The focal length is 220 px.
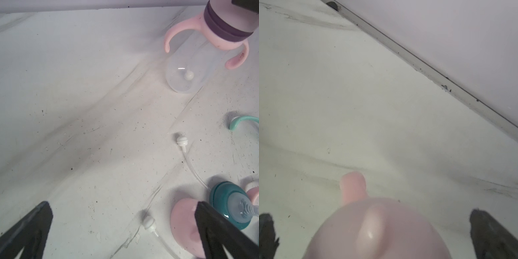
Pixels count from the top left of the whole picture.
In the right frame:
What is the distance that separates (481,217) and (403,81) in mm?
262

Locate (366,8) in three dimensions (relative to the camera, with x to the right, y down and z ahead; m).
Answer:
(-0.044, -0.216, 0.398)

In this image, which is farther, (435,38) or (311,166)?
(435,38)

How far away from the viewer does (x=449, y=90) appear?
0.344 meters

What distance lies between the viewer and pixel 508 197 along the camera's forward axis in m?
0.273

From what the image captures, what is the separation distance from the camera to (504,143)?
0.298 metres

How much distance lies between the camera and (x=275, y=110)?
31.3 cm

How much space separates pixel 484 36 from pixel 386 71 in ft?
0.466

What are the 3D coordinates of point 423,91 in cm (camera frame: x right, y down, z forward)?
(5.0, -5.4, 33.0)

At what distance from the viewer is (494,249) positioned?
88 mm

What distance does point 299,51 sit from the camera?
36.3 cm

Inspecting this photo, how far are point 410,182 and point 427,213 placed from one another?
35 millimetres

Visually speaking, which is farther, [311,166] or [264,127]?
[264,127]

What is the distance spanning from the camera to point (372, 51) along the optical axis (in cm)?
36.3

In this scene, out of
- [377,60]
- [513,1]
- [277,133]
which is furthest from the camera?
[377,60]

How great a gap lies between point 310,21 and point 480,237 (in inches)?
16.57

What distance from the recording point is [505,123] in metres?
0.323
